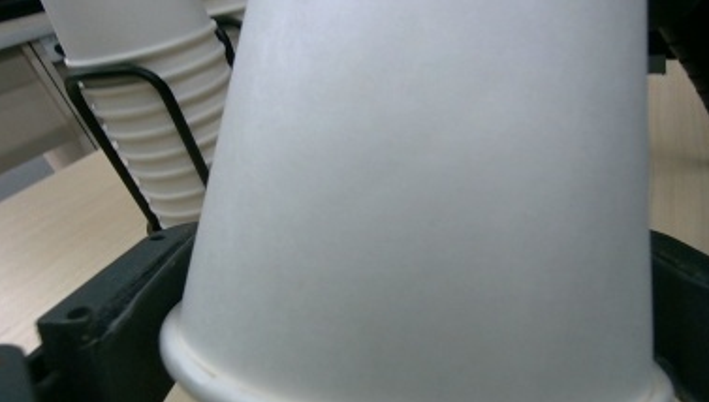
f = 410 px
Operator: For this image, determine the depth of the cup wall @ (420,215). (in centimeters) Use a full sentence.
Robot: Looking through the camera, the cup wall @ (420,215) is about 4.8 centimeters away.
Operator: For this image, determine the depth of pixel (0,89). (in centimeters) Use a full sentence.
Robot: Looking through the camera, pixel (0,89) is about 138.9 centimeters away.
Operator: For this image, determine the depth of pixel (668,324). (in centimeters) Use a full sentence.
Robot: Looking through the camera, pixel (668,324) is about 6.4 centimeters away.
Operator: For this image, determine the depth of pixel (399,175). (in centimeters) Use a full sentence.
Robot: Looking through the camera, pixel (399,175) is about 4.9 centimeters away.
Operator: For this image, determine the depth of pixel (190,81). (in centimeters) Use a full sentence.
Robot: Looking through the camera, pixel (190,81) is about 23.5 centimeters away.
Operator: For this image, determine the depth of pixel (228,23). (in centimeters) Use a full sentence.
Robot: Looking through the camera, pixel (228,23) is about 28.7 centimeters away.
